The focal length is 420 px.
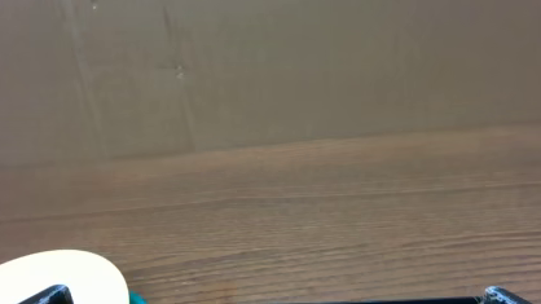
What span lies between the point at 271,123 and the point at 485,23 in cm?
32.6

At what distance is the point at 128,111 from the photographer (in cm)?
64.3

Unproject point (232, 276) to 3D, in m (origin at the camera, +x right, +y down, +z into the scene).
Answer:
(-0.035, 0.114, 0.386)

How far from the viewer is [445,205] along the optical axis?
44.7 centimetres

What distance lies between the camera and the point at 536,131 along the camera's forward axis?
584mm

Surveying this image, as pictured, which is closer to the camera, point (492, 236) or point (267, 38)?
point (492, 236)

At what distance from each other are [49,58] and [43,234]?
0.27 metres

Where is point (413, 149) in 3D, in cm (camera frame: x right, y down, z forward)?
(19.8, -0.4, 57.8)

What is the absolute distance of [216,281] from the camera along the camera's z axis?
15.01 inches

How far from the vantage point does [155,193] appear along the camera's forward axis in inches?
21.72

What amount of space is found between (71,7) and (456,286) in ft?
1.92

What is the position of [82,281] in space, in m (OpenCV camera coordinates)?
(-0.161, 0.111, 0.358)

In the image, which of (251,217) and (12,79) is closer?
(251,217)

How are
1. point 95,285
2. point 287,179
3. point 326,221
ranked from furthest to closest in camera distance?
point 287,179 → point 326,221 → point 95,285

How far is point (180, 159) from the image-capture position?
0.64 m

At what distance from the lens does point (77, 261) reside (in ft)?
1.20

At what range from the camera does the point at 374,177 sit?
1.704ft

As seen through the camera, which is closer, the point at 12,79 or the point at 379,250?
the point at 379,250

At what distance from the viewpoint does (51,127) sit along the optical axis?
0.66m

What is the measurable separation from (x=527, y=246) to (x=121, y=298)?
0.35 meters

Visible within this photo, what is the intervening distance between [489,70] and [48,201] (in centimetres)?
63.6

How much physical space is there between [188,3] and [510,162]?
1.533 feet

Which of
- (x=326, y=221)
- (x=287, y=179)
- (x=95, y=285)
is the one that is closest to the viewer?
(x=95, y=285)
